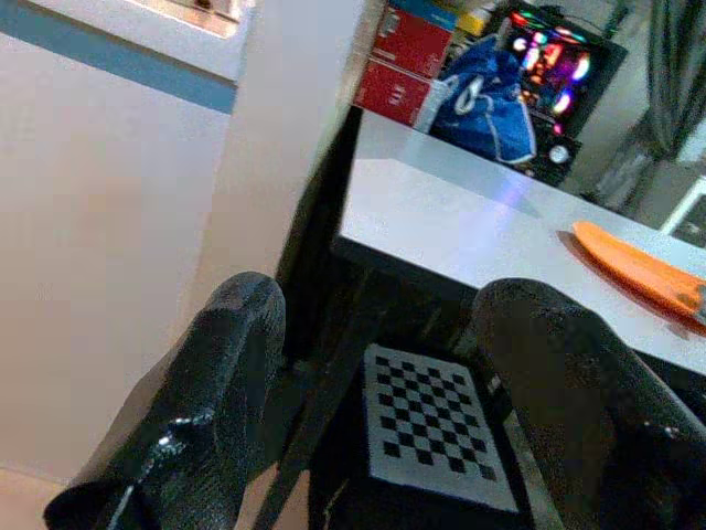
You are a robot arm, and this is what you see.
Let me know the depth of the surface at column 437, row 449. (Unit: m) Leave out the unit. 0.830
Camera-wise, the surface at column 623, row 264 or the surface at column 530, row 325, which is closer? surface at column 530, row 325
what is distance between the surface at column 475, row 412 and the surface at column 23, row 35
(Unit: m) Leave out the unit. 0.952
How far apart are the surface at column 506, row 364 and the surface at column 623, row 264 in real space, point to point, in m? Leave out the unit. 0.561
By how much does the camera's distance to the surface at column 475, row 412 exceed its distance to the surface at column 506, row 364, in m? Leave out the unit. 0.849
